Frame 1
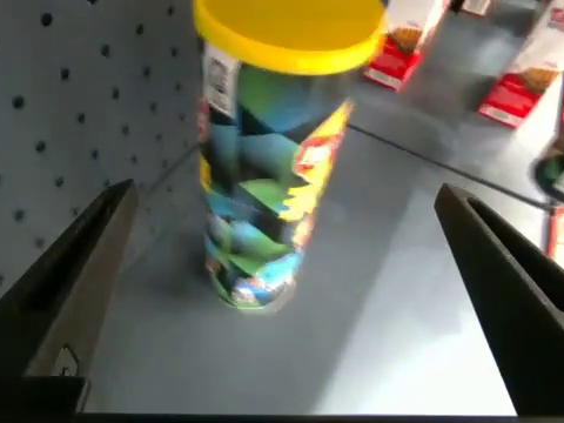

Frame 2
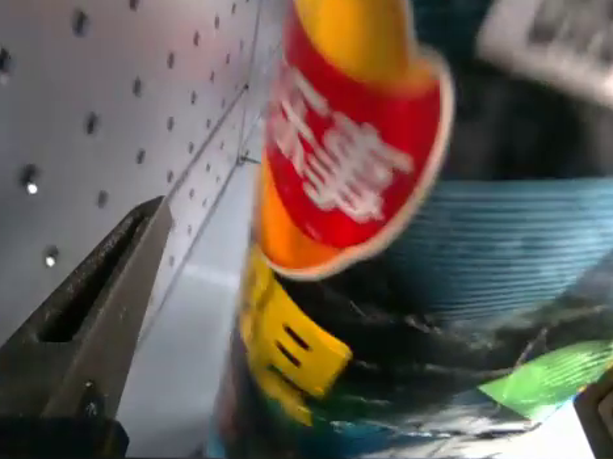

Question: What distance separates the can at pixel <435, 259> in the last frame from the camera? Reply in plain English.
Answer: The can at pixel <435, 259> in the last frame has a depth from the camera of 44 millimetres.

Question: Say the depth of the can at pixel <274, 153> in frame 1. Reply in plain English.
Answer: The can at pixel <274, 153> in frame 1 has a depth from the camera of 158 millimetres.

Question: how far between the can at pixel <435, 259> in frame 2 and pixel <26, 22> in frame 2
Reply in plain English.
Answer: As the crow flies, the can at pixel <435, 259> in frame 2 to pixel <26, 22> in frame 2 is 81 millimetres.

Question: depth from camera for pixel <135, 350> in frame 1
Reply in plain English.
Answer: Pixel <135, 350> in frame 1 lies at roughly 238 millimetres from the camera.

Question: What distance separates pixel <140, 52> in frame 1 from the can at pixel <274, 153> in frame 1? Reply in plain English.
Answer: The direct distance between pixel <140, 52> in frame 1 and the can at pixel <274, 153> in frame 1 works out to 103 millimetres.

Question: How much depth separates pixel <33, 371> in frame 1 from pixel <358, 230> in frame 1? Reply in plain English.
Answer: The depth of pixel <358, 230> in frame 1 minus the depth of pixel <33, 371> in frame 1 comes out to 267 millimetres.

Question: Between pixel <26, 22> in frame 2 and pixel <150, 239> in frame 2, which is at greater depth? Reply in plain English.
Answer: Of the two, pixel <26, 22> in frame 2 and pixel <150, 239> in frame 2, the farther is pixel <150, 239> in frame 2.

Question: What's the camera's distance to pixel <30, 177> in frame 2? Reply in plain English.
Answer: The z-distance from the camera to pixel <30, 177> in frame 2 is 88 millimetres.

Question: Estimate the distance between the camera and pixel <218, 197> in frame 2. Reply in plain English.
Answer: From the look of it, pixel <218, 197> in frame 2 is 268 millimetres from the camera.

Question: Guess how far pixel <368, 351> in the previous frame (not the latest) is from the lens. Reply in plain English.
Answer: The distance from the camera to pixel <368, 351> in the previous frame (not the latest) is 263 millimetres.

